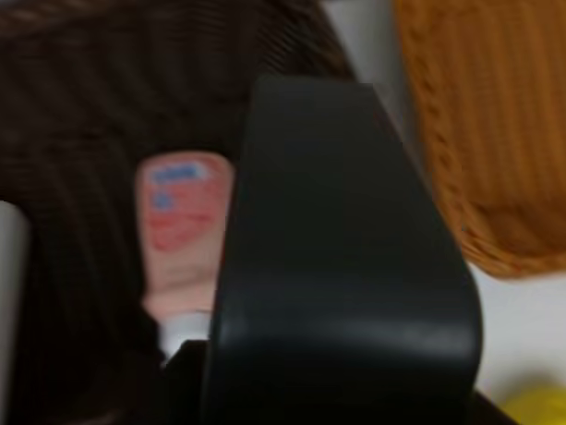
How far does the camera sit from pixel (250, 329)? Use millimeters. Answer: That's 72mm.
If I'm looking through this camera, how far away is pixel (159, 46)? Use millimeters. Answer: I'd estimate 298mm.
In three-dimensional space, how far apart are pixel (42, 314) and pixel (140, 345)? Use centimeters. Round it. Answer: My estimate is 6cm.
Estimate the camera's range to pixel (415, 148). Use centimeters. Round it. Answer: Its depth is about 35cm.
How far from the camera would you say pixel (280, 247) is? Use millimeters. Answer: 78mm or so.
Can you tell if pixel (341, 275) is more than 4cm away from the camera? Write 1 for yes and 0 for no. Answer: 1
